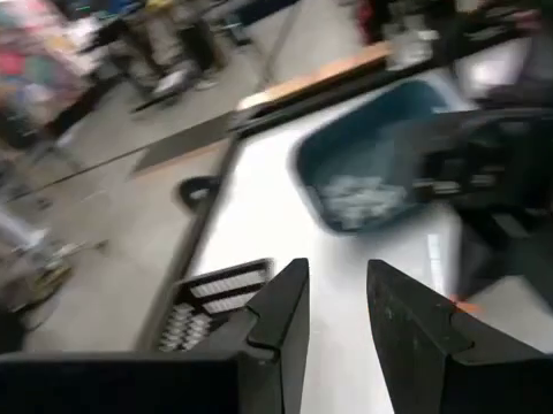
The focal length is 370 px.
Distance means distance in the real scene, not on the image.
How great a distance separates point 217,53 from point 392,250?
426.4 centimetres

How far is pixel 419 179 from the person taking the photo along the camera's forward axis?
18.3 centimetres

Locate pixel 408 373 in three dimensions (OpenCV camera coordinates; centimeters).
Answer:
(2.7, 3.4, 7.3)

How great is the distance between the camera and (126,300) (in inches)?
80.20

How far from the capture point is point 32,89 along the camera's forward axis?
4598mm

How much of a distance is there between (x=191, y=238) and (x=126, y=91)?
5.650m

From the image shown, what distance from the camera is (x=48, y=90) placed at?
4.703 meters

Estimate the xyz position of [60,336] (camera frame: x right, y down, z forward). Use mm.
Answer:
(-1173, 708, 2109)

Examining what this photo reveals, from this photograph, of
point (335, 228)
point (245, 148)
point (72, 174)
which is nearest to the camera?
point (335, 228)

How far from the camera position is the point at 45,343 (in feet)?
7.006

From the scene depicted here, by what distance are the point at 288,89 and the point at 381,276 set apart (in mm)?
646

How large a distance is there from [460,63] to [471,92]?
3.26 inches

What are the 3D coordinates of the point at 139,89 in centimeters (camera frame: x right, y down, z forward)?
(-153.2, -133.5, 434.4)

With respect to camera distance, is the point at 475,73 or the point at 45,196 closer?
the point at 475,73

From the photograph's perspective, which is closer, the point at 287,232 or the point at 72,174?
the point at 287,232

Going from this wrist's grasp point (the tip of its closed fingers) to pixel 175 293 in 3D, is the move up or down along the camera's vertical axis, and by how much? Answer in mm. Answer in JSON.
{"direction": "down", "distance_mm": 63}

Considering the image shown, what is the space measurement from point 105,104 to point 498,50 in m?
6.082

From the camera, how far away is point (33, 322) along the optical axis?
93.24 inches

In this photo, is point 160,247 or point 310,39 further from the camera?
point 310,39

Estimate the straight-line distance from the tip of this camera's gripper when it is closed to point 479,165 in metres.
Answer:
0.117

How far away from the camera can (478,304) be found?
0.262 m

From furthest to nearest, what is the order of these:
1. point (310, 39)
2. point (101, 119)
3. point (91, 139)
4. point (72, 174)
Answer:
point (101, 119) → point (91, 139) → point (72, 174) → point (310, 39)

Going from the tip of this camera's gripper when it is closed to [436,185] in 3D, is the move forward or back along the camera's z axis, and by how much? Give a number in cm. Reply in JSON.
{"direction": "forward", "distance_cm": 7.7}

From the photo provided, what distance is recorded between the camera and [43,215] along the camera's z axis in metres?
3.702

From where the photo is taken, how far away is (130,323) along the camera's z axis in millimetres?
1868

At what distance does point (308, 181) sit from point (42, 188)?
14.166 feet

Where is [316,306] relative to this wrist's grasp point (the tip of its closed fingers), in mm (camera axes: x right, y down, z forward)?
(18, 70, 228)
